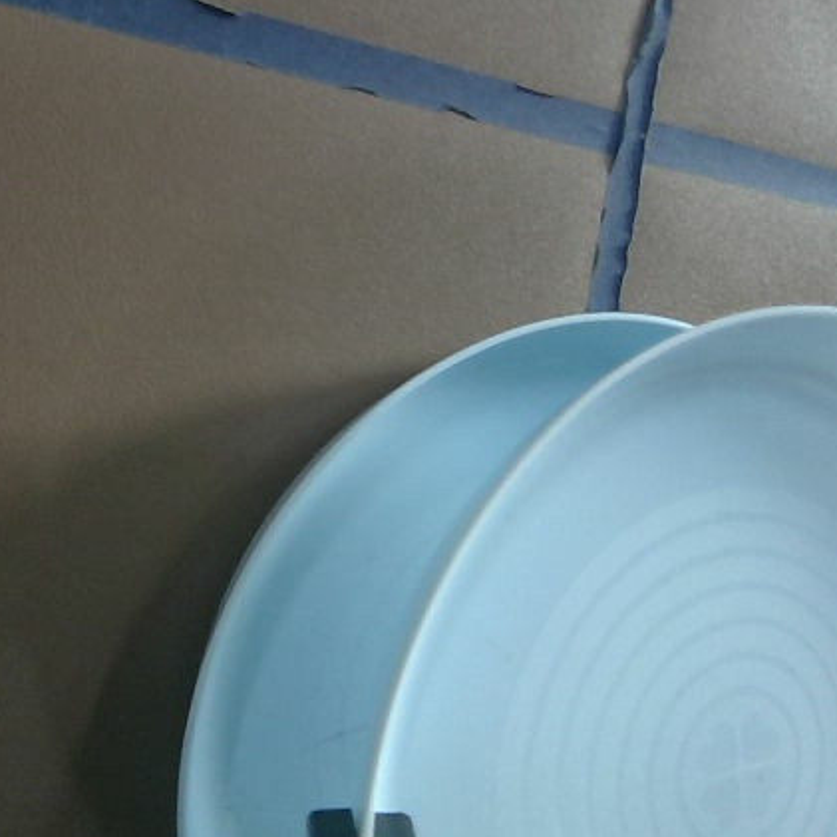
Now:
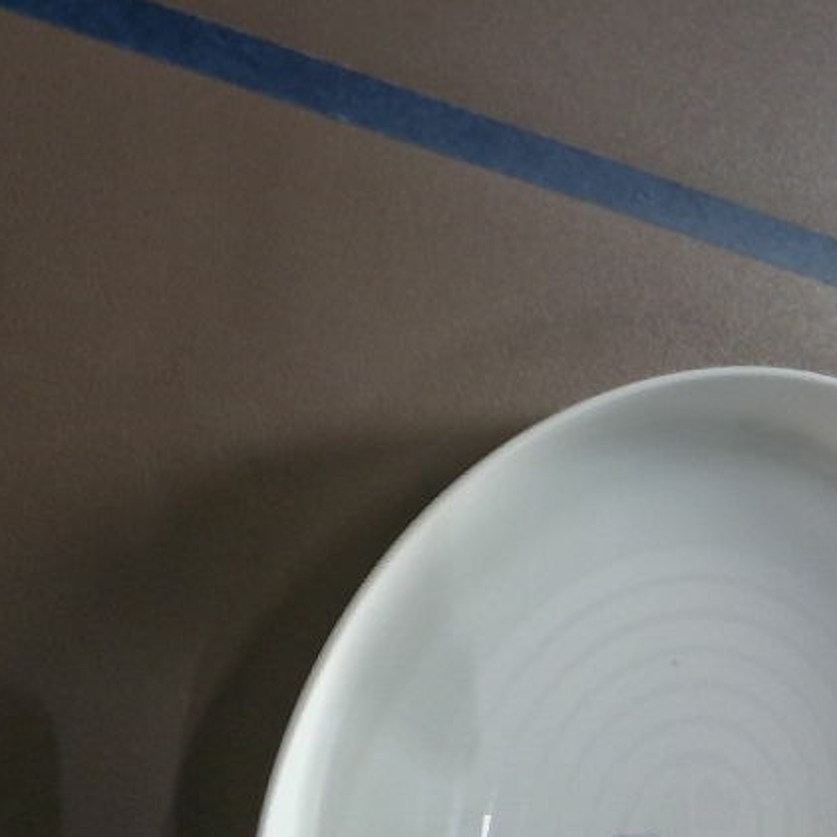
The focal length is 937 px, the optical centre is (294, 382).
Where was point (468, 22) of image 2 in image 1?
out of view
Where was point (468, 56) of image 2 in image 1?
out of view
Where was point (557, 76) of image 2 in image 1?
out of view
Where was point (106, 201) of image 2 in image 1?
out of view
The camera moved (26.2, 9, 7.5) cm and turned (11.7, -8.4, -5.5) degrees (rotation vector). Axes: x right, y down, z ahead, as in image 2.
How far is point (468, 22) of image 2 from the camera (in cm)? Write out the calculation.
Same point in image 1: out of view, so can't triangulate
Depth by eye ≈ 18.2 cm
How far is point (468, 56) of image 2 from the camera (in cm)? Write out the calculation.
Same point in image 1: out of view, so can't triangulate
Depth by eye ≈ 18.2 cm
